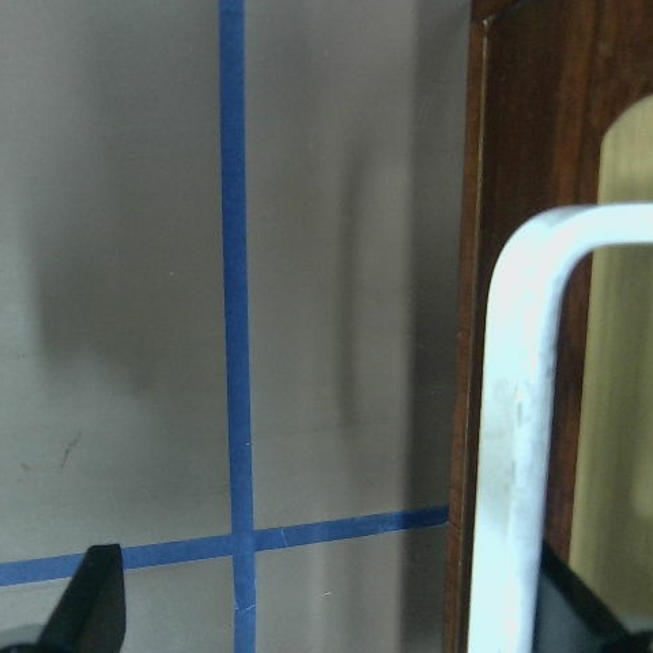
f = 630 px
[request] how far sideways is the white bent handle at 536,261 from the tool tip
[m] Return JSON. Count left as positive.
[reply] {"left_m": -0.045}
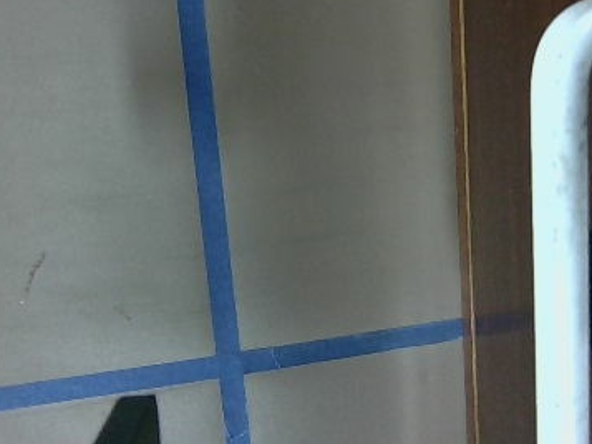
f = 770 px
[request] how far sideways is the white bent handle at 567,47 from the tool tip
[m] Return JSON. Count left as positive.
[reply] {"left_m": -0.037}
